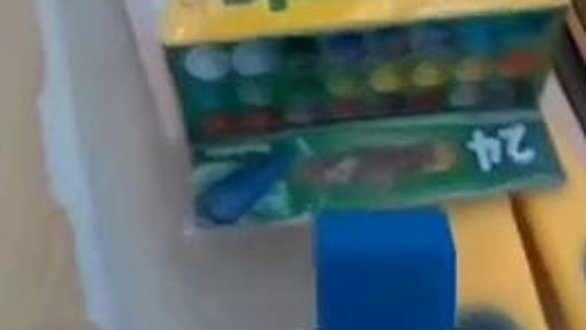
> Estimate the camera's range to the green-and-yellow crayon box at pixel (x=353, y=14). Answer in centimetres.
13.2 cm
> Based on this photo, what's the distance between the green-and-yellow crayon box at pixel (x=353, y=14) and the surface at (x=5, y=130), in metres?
0.091 m
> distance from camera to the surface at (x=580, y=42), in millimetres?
173 mm
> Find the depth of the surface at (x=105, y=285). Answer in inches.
6.1 in
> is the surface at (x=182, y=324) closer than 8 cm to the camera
no
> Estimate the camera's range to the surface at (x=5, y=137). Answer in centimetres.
17.5 cm
